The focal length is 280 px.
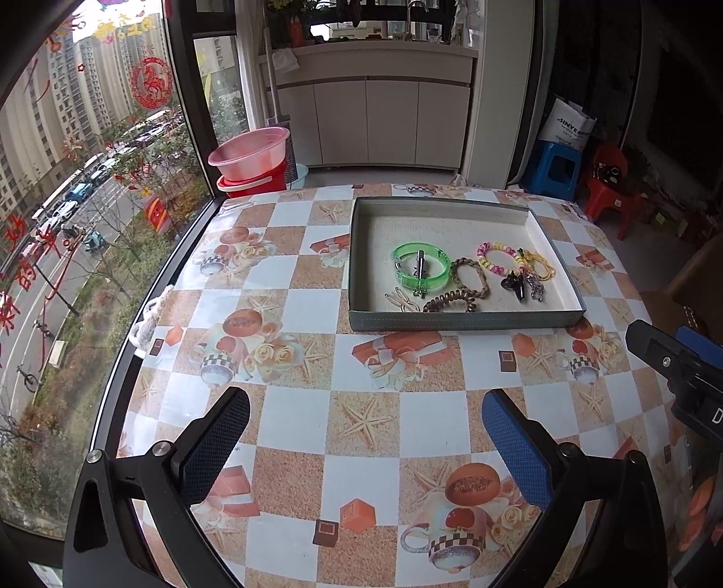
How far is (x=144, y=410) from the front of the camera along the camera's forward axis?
23.9 cm

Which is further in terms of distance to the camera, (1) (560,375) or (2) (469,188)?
(2) (469,188)

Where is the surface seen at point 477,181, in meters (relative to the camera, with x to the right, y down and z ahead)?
(0.684, -0.771, 1.462)

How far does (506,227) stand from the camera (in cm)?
40.1

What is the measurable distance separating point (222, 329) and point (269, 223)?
0.20 m

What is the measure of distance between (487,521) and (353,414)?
16.5cm

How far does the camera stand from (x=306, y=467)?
216 millimetres

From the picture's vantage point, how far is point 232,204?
467 millimetres

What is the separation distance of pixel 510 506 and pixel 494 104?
5.303 ft

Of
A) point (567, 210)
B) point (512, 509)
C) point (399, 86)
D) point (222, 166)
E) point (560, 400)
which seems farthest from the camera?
point (399, 86)

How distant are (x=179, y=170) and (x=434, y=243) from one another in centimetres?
118.8

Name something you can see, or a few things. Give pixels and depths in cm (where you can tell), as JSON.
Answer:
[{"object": "brown coil tie", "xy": [448, 301]}, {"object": "blue stool", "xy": [556, 168], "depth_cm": 131.6}, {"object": "pink-yellow bead bracelet", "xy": [496, 257]}, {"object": "braided brown hair tie", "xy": [471, 277]}, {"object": "shallow grey box tray", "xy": [465, 319], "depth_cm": 27.4}, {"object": "green bangle", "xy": [421, 271]}]

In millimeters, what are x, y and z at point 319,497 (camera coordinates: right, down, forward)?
(-39, 162, 200)

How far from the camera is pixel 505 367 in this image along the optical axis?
266 mm

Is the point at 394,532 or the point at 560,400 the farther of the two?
the point at 560,400

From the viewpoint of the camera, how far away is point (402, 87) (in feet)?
3.74

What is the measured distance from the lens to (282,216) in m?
0.42

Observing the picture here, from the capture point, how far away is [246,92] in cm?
112.8
